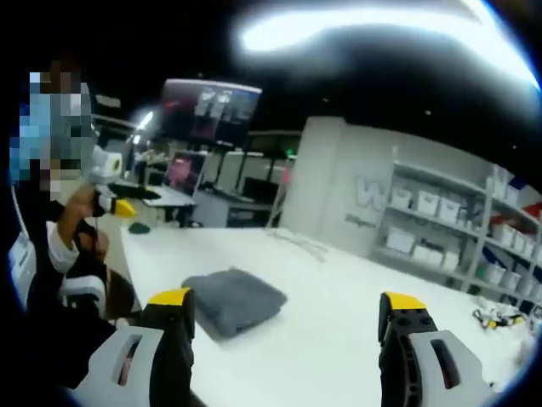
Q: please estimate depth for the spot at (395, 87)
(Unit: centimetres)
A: 156.5 centimetres
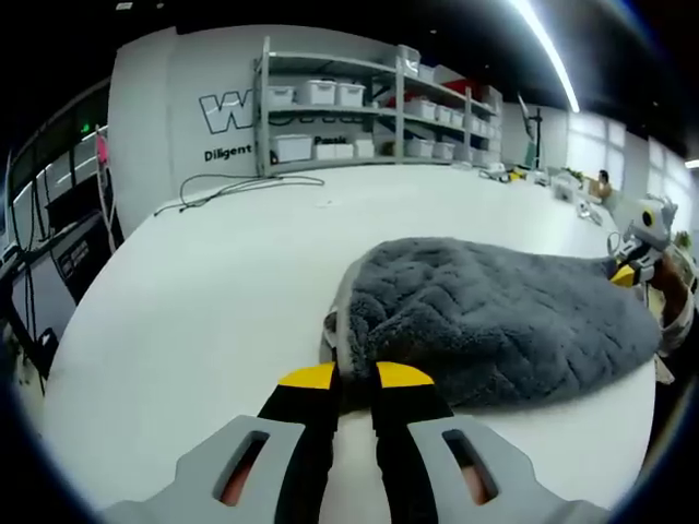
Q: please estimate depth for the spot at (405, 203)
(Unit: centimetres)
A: 46.4 centimetres
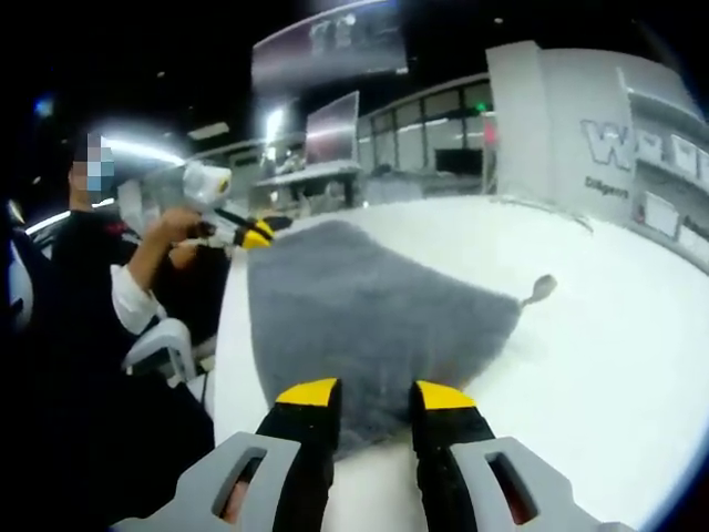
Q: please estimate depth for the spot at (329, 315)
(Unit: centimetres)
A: 17.0 centimetres
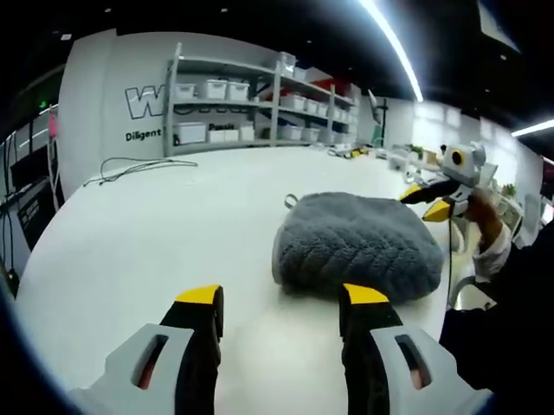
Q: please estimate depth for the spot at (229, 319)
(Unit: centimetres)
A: 13.6 centimetres
